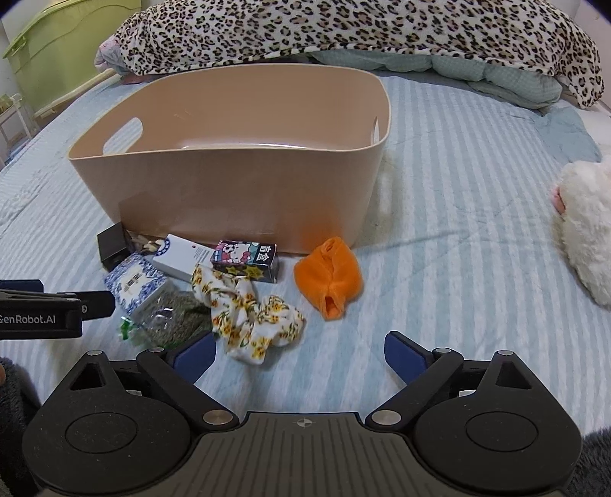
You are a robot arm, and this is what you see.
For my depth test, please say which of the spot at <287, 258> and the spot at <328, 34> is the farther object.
The spot at <328, 34> is the farther one.

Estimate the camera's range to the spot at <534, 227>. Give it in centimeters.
It's about 25 centimeters away.

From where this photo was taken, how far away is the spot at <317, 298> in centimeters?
20 centimeters.

